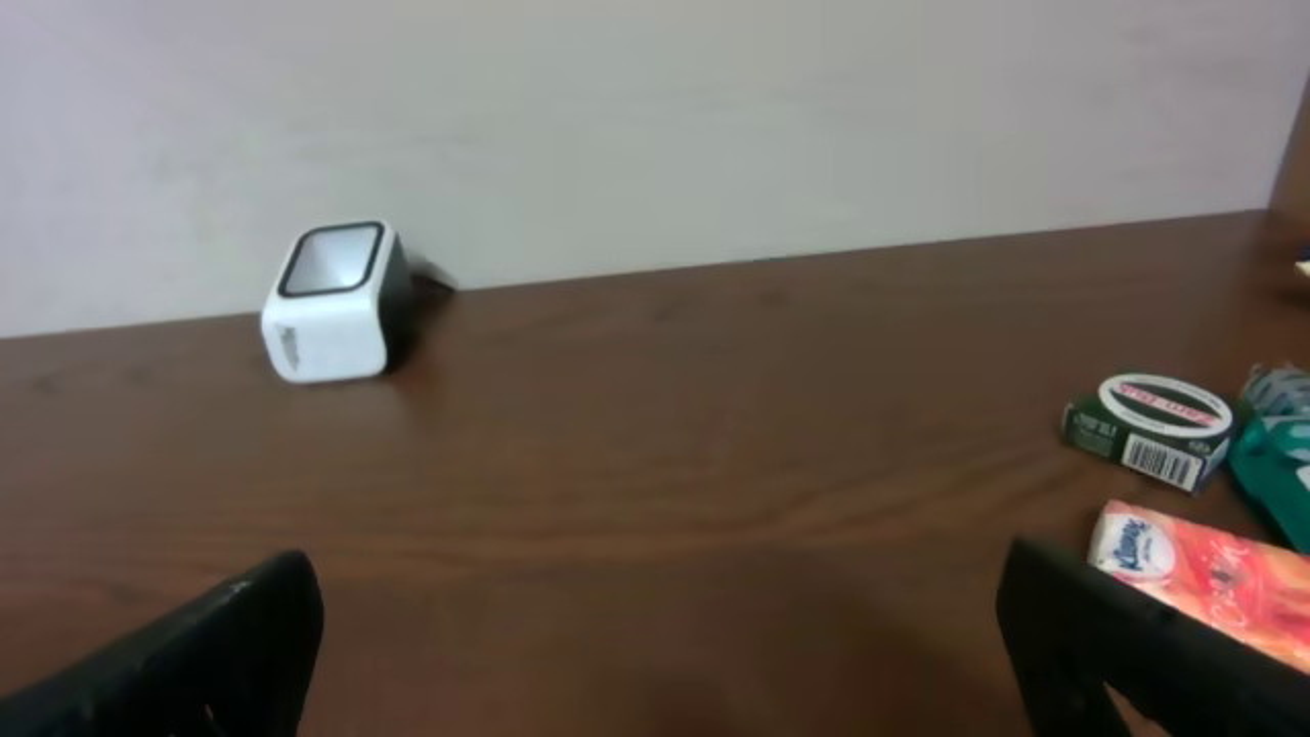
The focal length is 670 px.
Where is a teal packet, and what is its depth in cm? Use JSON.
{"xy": [1278, 443], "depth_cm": 30.1}
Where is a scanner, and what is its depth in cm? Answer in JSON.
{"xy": [334, 304], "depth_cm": 45.9}
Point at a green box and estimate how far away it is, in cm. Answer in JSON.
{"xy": [1157, 428], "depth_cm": 32.7}
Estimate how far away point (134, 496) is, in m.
0.395
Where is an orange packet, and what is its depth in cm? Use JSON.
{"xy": [1200, 570], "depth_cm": 25.5}
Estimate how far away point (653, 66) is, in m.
0.521
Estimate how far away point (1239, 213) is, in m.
0.586
